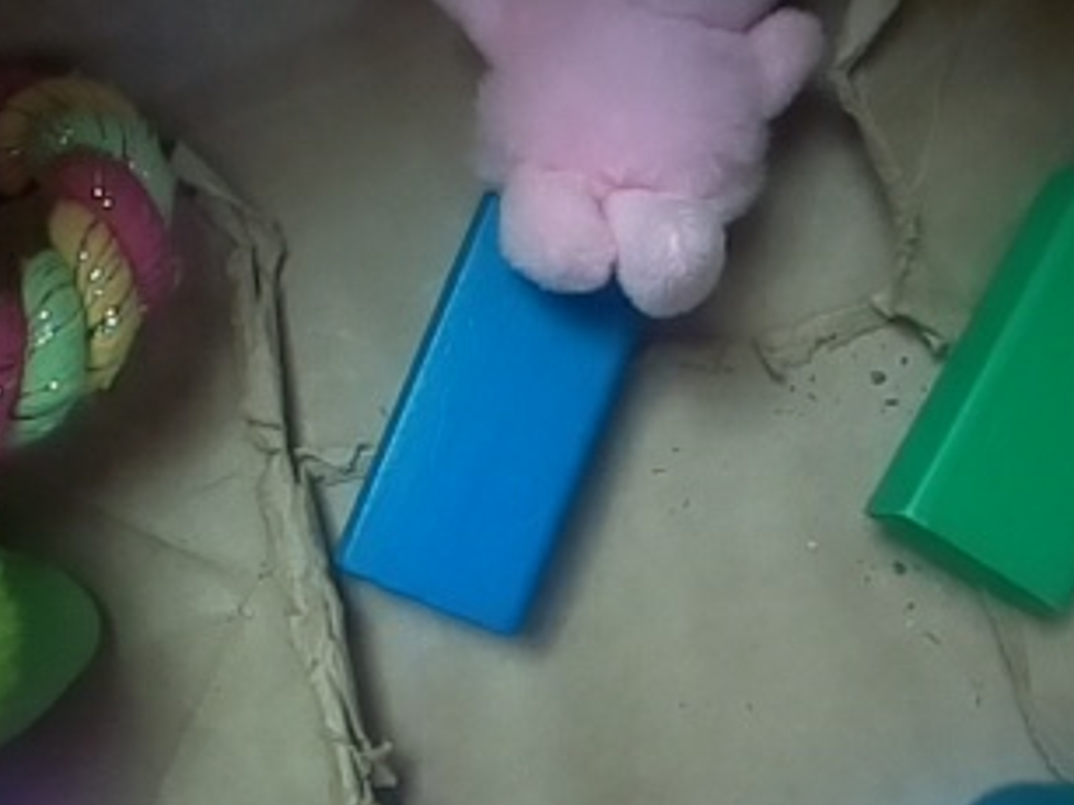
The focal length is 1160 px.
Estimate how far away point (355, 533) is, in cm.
17.3
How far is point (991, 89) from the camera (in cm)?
17.9
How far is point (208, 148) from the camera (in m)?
0.192
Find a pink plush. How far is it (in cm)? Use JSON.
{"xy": [645, 57], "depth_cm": 15.8}
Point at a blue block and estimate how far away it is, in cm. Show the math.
Pixel: (498, 421)
Endpoints: (406, 379), (590, 455)
Span in pixels = √((590 − 406)² + (455 − 379)²) = 199 px
Actual span ≈ 3.0 cm
Depth = focal length × actual span / span in pixels = 1160 × 3.0 / 199 = 17.5 cm
